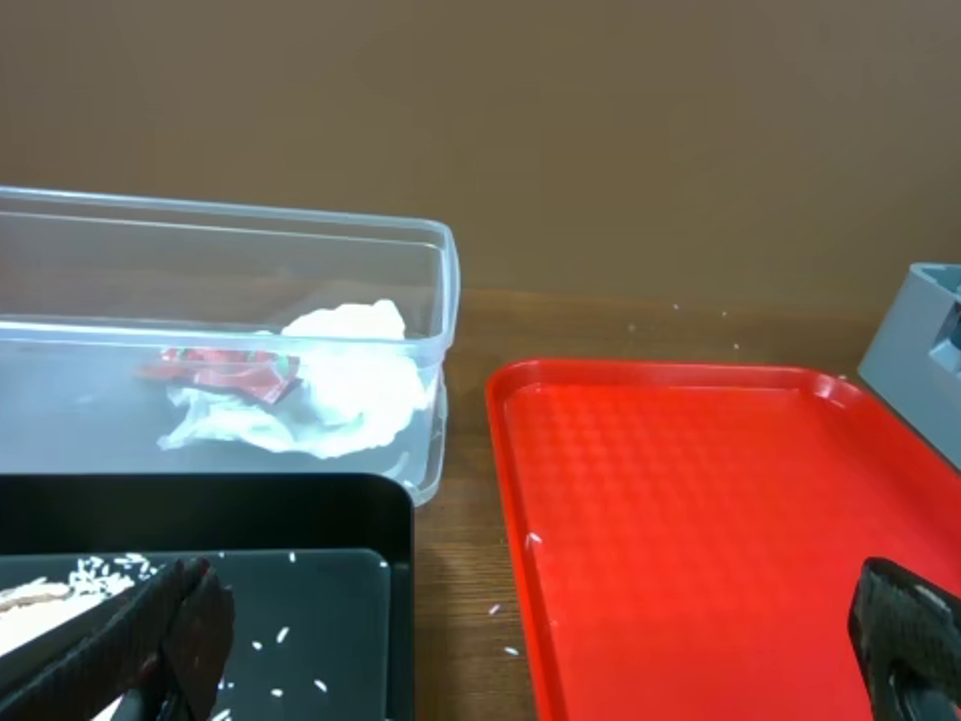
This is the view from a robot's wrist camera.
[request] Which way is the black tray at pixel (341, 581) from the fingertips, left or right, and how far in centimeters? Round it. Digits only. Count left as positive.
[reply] 9
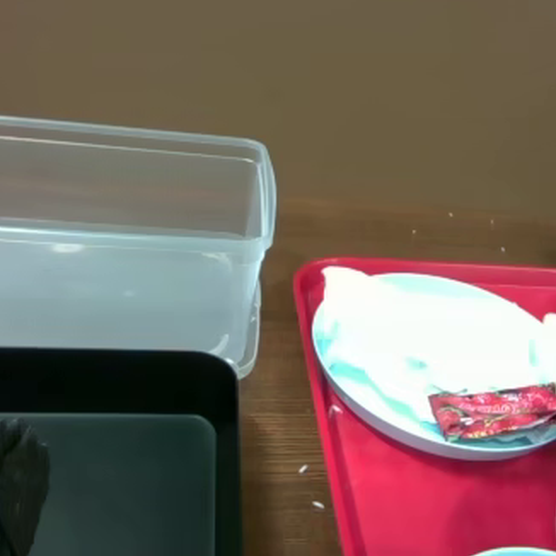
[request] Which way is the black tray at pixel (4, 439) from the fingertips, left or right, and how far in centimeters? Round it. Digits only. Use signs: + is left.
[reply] 5
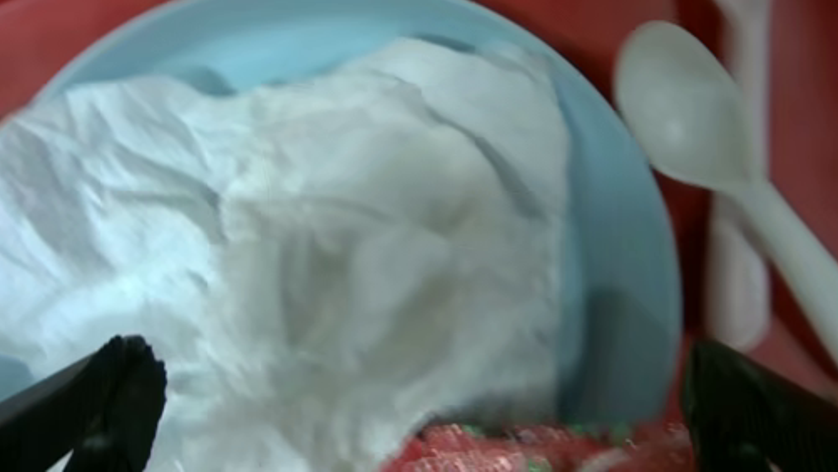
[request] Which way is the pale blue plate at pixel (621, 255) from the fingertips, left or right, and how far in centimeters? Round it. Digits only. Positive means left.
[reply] -6
